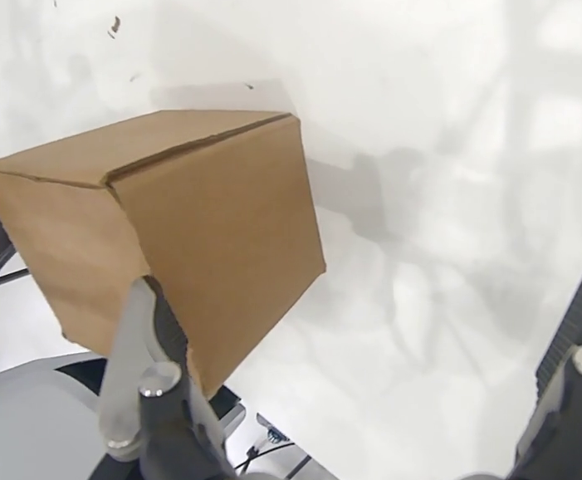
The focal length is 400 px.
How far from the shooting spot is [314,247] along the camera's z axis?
179 millimetres

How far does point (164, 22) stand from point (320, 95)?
0.254 ft

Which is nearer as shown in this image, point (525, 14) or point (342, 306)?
point (525, 14)

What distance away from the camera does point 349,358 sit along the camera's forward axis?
0.699 feet

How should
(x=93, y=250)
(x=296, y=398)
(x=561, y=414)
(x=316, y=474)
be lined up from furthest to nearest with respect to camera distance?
(x=316, y=474) → (x=296, y=398) → (x=93, y=250) → (x=561, y=414)

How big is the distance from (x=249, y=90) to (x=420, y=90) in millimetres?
71

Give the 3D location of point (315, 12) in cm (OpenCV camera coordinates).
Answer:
(0.9, -7.6, 13.2)

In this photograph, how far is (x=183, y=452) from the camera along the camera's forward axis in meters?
0.071

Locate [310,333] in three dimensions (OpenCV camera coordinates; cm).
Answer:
(1.3, 5.1, 22.1)

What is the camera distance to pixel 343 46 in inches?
5.20

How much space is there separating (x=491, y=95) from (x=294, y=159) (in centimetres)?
7.6

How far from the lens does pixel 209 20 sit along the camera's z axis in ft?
0.521

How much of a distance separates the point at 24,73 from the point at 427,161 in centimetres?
24.5

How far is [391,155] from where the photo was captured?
14.1 cm

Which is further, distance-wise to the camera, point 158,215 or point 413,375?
point 413,375

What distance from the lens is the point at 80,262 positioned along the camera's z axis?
139 millimetres

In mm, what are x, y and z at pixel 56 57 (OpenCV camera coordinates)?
(-123, -97, 227)

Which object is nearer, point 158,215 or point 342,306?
point 158,215

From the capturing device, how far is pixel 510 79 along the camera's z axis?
10.6 cm

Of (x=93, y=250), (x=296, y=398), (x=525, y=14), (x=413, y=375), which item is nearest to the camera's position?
(x=525, y=14)

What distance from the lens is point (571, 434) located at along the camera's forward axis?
56mm

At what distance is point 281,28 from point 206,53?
0.039 meters

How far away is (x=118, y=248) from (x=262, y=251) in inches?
1.97
